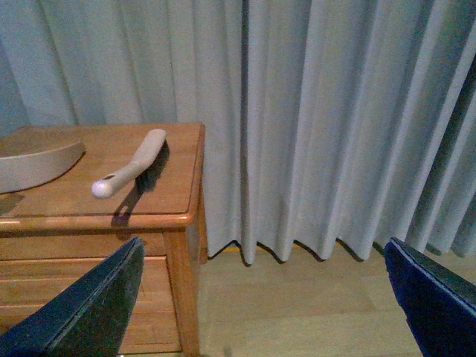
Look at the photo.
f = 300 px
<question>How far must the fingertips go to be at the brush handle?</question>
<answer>29.7 centimeters</answer>
